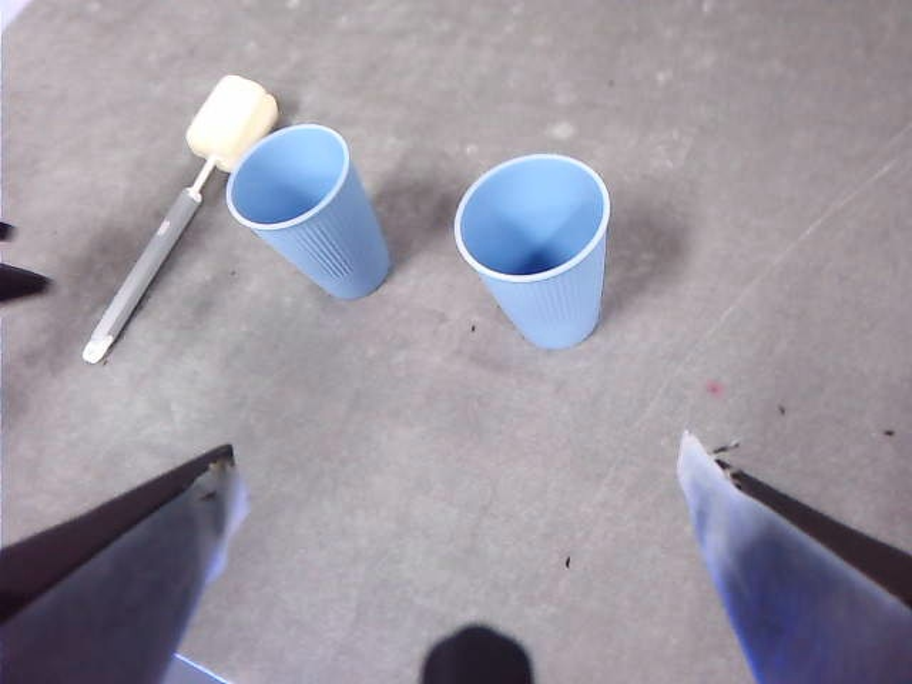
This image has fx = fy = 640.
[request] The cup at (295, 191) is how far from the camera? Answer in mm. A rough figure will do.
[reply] Close to 453 millimetres.
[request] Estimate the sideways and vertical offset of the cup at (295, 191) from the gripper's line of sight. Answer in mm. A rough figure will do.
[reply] 120 millimetres left and 6 millimetres up, then it's aligned.
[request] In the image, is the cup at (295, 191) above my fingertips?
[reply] Yes.
